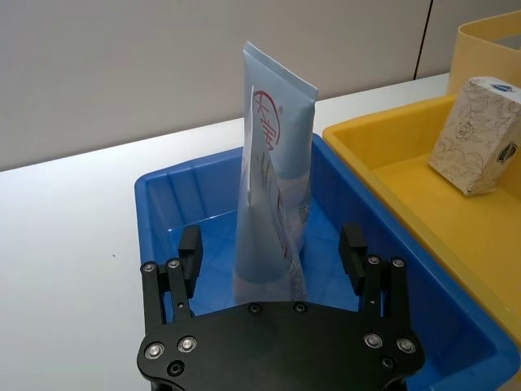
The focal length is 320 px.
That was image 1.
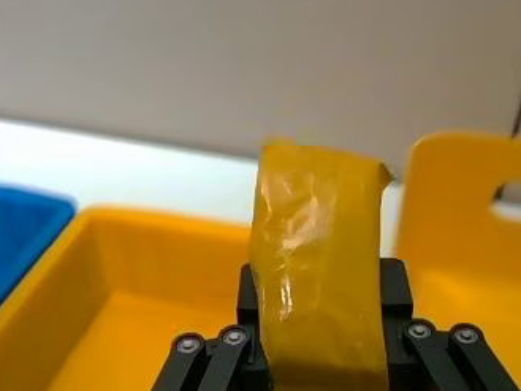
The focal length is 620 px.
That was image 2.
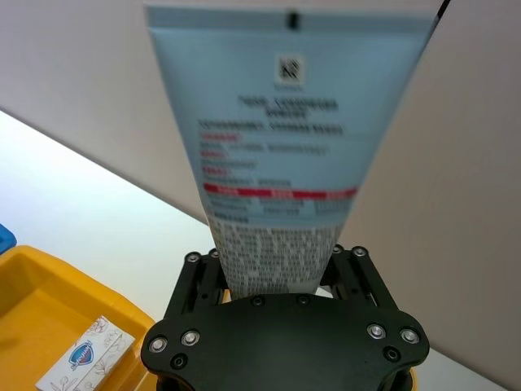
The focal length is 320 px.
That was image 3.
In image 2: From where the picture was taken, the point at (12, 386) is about 330 millimetres away.
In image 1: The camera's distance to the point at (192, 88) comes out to 446 millimetres.
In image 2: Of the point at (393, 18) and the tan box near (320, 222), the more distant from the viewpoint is the point at (393, 18).
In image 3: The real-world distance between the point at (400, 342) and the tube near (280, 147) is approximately 74 millimetres.
